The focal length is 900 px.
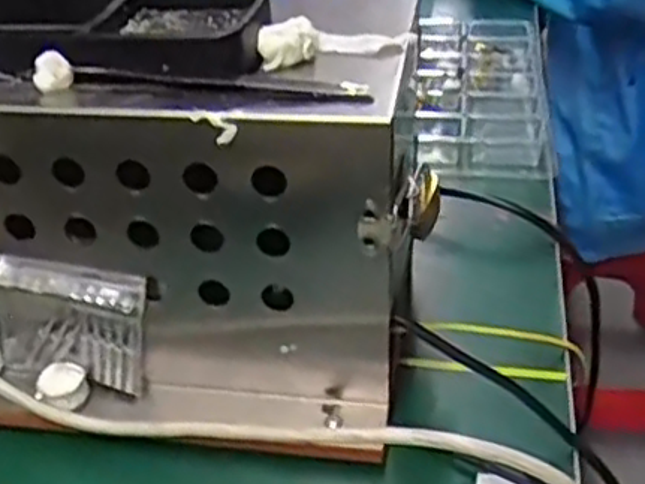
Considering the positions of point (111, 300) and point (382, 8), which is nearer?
point (111, 300)

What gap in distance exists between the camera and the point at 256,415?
42.7 cm

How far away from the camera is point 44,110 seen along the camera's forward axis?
37.3 cm

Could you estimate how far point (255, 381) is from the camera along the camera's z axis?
1.453ft

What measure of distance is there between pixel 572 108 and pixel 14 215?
76.3 cm

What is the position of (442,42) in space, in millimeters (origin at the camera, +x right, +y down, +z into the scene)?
(104, -173, 787)

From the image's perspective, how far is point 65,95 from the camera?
382 millimetres

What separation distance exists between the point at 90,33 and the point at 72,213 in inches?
3.11

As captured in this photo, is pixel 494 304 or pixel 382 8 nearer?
pixel 382 8

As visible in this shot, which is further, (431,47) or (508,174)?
(431,47)

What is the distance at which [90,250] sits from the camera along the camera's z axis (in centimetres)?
40.7

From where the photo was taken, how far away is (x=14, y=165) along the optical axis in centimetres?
38.9

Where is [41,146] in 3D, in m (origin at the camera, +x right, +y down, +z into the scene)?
(-0.121, -0.041, 0.382)

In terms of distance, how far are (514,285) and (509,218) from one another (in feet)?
0.174

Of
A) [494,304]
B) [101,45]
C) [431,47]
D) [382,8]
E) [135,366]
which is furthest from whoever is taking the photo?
[431,47]

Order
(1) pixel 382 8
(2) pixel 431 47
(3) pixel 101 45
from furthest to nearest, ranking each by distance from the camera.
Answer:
1. (2) pixel 431 47
2. (1) pixel 382 8
3. (3) pixel 101 45

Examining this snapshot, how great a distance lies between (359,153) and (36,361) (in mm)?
193

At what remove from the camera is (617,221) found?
1.082 metres

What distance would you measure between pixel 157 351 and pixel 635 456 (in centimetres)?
107.9

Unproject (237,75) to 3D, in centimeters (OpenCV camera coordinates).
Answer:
(-3.5, -6.9, 37.0)

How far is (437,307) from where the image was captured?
0.625m

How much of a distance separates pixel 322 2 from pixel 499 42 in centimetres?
29.6

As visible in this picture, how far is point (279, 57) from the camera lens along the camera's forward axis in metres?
0.389
